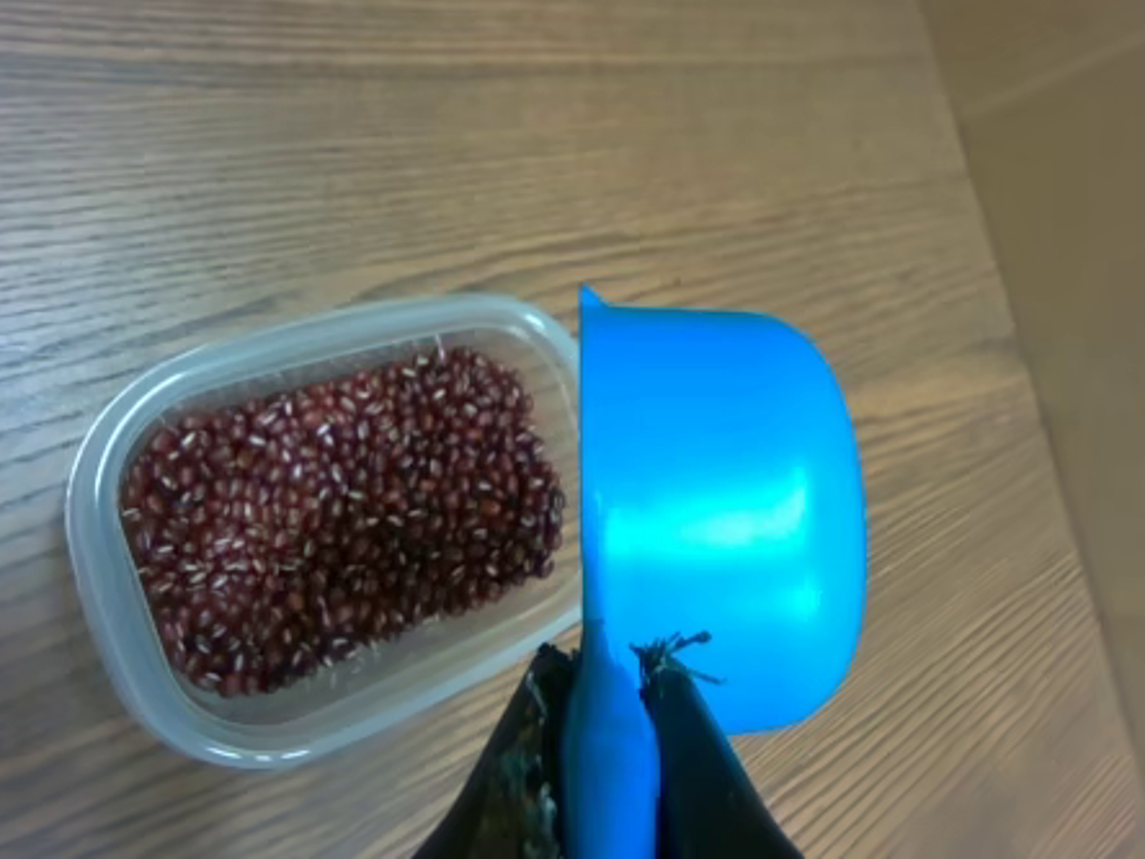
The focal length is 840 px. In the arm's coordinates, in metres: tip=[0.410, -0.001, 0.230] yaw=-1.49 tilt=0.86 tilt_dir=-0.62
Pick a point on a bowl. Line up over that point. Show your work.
Bowl: at (264, 731)
Spot straight below the gripper: (234, 603)
Error right in the image ≈ 0.003 m
Error up in the image ≈ -0.032 m
Image right, in the arm's axes = (cos(yaw), sin(yaw)) = (cos(-1.49), sin(-1.49)) = (0.081, -0.997)
Image up, in the arm's axes = (-sin(yaw), cos(yaw)) = (0.997, 0.081)
Move = error right × image right + error up × image up = 0.003 × (0.081, -0.997) + (-0.032) × (0.997, 0.081) = (-0.032, -0.006) m
Goal = tip + move = (0.410, -0.001) + (-0.032, -0.006) = (0.378, -0.007) m
Length of the move = √((-0.032)² + (-0.006)²) = 0.033 m
Lined up before the move (within 0.02 m)? 0.033 ≥ 0.02, so no
